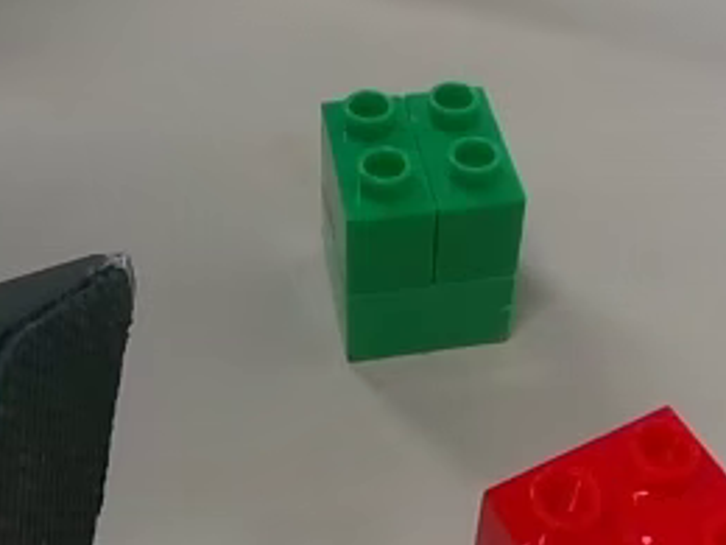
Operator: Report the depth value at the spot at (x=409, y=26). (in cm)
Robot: 27.5 cm
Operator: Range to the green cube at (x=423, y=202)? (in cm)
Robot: 18.7 cm
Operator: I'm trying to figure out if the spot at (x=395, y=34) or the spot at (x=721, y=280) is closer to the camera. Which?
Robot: the spot at (x=721, y=280)
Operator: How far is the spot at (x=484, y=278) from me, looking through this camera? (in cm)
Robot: 19.8 cm
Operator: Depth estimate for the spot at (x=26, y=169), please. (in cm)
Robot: 24.0 cm
